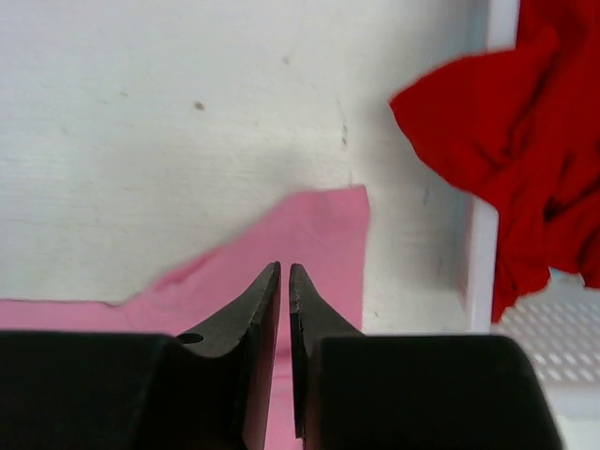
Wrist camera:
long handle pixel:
Not found.
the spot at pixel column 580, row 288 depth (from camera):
304 millimeters.
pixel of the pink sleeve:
column 319, row 234
